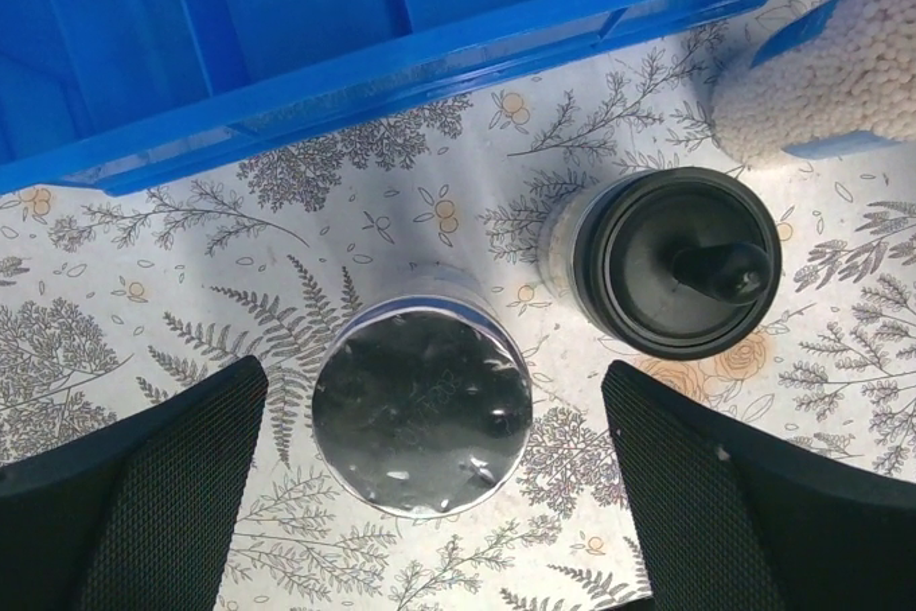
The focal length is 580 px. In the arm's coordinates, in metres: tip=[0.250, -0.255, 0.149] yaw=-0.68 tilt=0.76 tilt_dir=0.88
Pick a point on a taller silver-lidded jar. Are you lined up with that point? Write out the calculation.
Taller silver-lidded jar: pixel (883, 73)
Spot straight below the gripper: (435, 366)
Error right in the picture ≈ 0.135 m
Error up in the picture ≈ 0.082 m
Picture right, in the arm's axes = (cos(yaw), sin(yaw)) = (cos(-0.68), sin(-0.68)) = (0.778, -0.629)
Picture up, in the arm's axes = (-sin(yaw), cos(yaw)) = (0.629, 0.778)
Move = error right × picture right + error up × picture up = 0.135 × (0.778, -0.629) + 0.082 × (0.629, 0.778) = (0.157, -0.021) m
Goal = tip + move = (0.250, -0.255) + (0.157, -0.021) = (0.407, -0.276) m
Distance to move = √(0.157² + (-0.021)²) = 0.158 m
Lined up (within 0.02 m)? 0.158 ≥ 0.02, so no
